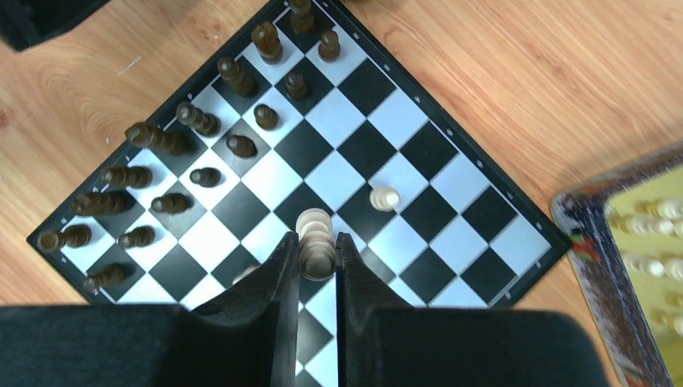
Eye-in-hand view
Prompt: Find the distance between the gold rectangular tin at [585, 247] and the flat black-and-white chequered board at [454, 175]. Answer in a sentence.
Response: It comes to 104 mm.

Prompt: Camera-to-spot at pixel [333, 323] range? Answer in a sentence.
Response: The depth is 264 mm.

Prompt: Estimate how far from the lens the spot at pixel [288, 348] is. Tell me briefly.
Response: Approximately 94 mm.

